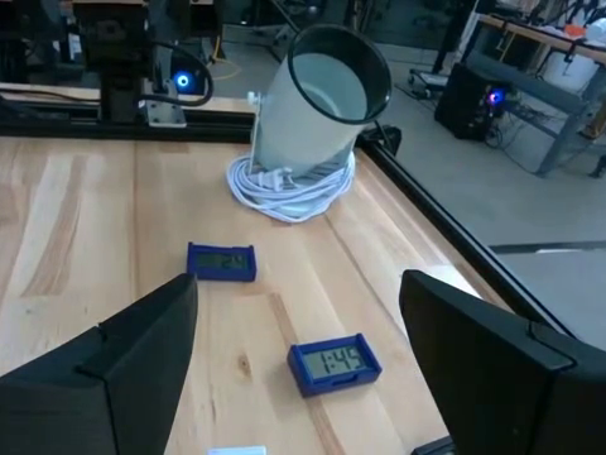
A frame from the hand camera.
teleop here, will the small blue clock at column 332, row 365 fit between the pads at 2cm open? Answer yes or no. no
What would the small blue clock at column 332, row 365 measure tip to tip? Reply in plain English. Approximately 6.3cm.
